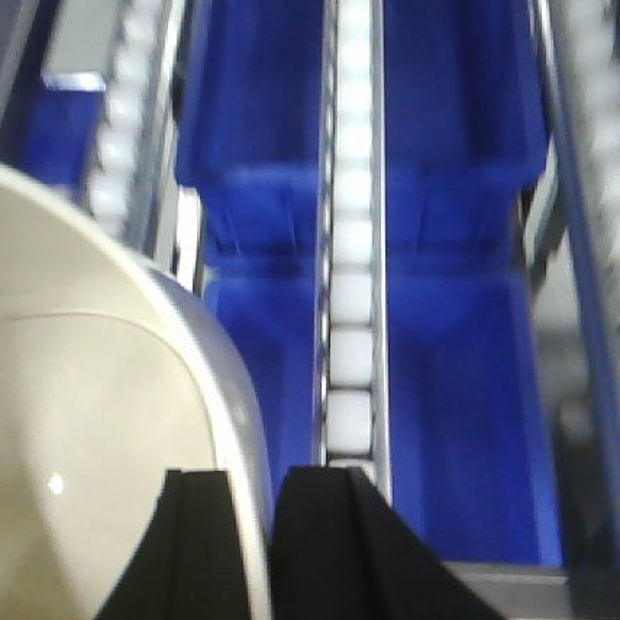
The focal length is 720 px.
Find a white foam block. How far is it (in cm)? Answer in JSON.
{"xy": [348, 409], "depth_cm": 35.9}
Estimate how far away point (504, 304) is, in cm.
80.4
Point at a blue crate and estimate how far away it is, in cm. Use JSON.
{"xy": [464, 122], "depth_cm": 77.8}
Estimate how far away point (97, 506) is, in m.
0.18
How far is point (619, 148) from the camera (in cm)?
40.7
